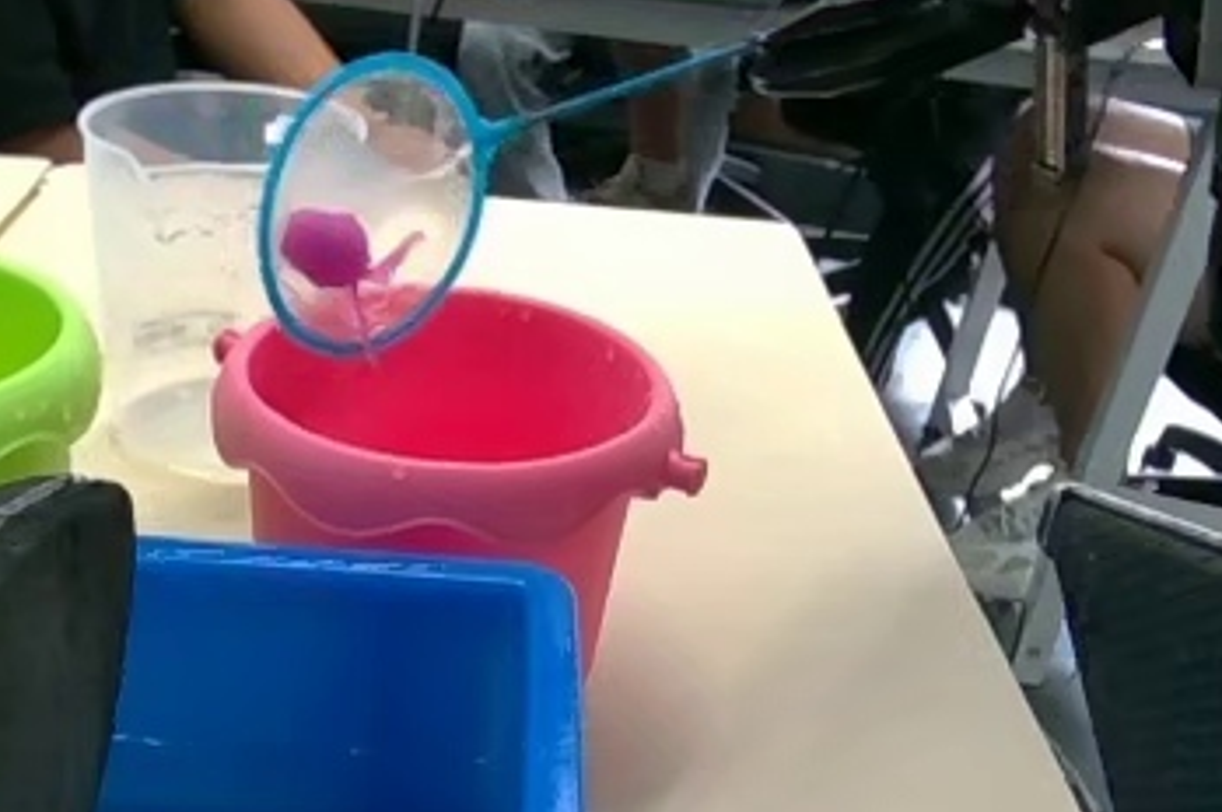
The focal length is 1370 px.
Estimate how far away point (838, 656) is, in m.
0.395
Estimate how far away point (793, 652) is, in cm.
39.6
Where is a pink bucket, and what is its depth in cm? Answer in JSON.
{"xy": [505, 435], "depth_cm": 37.5}
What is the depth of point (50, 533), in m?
0.079
